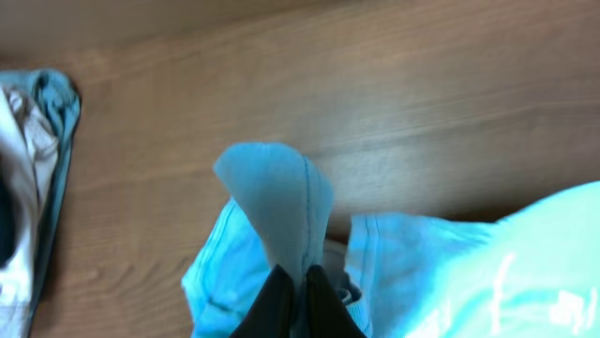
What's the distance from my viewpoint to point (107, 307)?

32.4 cm.

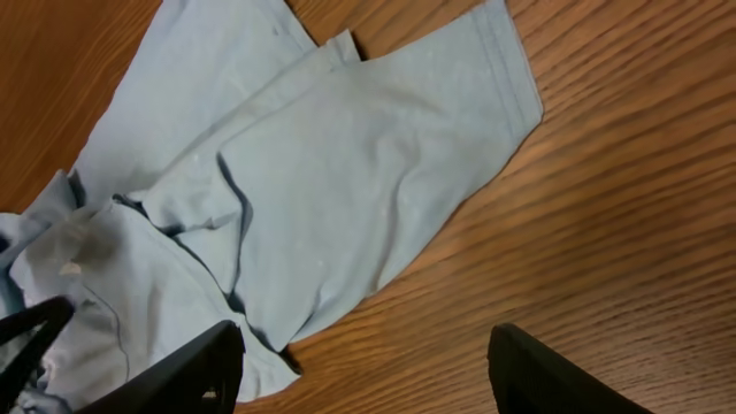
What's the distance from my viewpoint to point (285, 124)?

23.8 cm.

